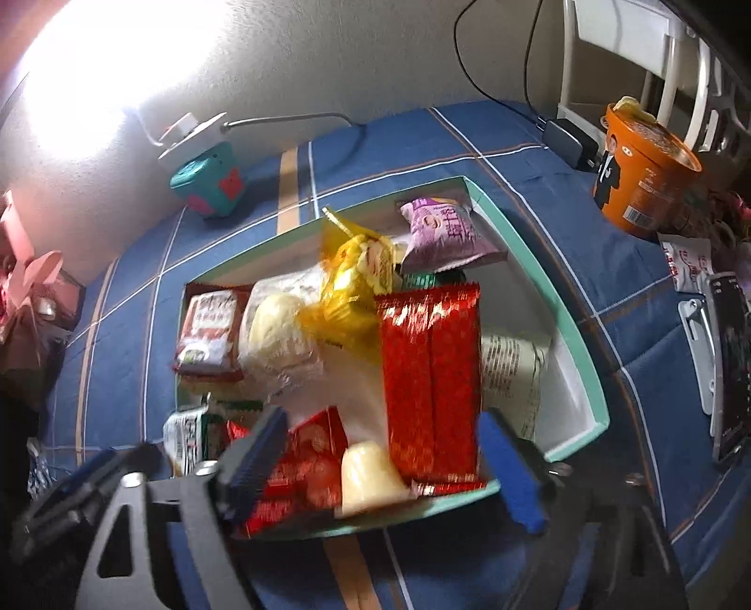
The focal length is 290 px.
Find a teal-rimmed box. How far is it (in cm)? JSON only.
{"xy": [573, 329], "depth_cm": 15.5}
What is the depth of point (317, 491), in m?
0.140
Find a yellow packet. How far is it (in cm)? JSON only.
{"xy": [352, 286], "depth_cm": 17.5}
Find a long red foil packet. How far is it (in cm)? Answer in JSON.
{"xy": [430, 376], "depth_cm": 15.1}
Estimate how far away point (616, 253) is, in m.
0.199
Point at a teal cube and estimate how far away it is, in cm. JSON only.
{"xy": [209, 181], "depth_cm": 27.3}
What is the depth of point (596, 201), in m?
0.227
